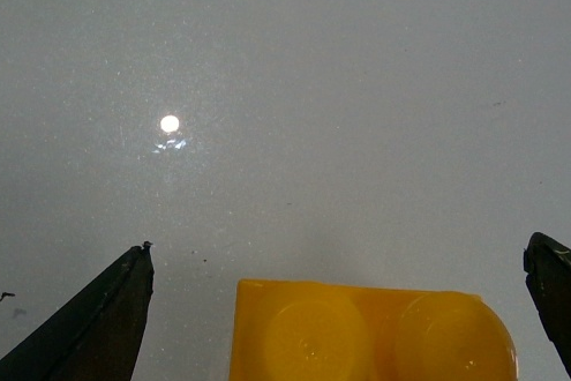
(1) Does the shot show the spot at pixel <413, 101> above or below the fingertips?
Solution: above
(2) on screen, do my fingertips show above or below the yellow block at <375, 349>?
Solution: above
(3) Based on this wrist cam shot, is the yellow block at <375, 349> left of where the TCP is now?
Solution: no
